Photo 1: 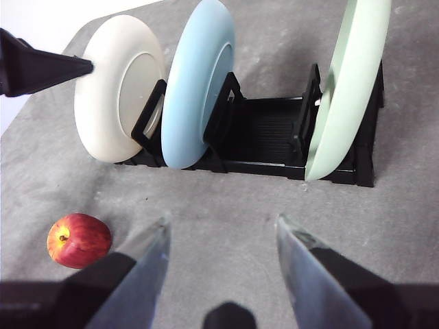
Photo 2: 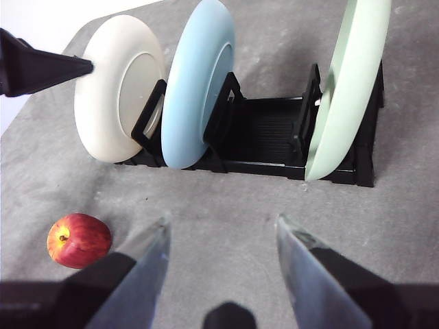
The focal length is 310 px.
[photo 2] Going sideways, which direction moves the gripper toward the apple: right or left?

left

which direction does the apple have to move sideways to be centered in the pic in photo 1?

right

